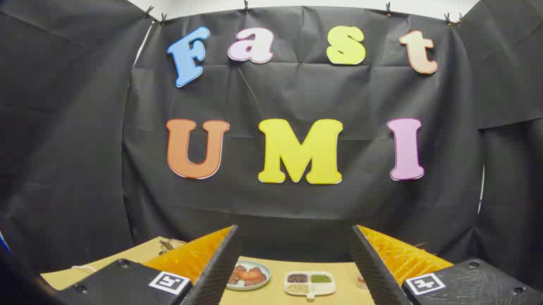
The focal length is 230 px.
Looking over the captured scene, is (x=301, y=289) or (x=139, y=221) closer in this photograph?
(x=301, y=289)

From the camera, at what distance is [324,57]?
934 millimetres

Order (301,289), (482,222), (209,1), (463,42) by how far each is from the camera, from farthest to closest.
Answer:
(209,1) > (463,42) > (482,222) > (301,289)

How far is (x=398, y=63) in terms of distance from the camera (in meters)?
0.860

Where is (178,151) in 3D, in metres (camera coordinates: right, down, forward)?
(-0.439, 0.006, 1.010)

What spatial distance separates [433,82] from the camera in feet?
2.648

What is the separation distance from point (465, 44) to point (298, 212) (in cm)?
129.8

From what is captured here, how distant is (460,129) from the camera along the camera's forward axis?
0.760m

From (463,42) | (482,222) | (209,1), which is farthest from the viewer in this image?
(209,1)

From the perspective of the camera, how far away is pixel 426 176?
2.709ft

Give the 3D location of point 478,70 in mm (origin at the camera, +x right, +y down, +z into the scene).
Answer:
(982, -429, 667)

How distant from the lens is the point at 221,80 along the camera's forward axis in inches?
39.61

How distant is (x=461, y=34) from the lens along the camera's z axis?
72.2cm

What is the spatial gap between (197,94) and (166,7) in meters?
1.261

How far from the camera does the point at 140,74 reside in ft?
3.286

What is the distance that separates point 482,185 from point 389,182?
0.512 m

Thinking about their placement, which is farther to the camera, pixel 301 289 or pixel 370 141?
pixel 370 141

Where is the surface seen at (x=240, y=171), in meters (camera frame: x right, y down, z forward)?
(-0.134, 0.096, 0.980)

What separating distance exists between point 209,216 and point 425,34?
1500 millimetres

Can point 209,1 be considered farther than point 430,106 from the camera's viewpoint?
Yes

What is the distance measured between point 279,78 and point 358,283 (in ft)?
3.231

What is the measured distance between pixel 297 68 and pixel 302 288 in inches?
39.39

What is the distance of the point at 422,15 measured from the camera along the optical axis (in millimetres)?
820
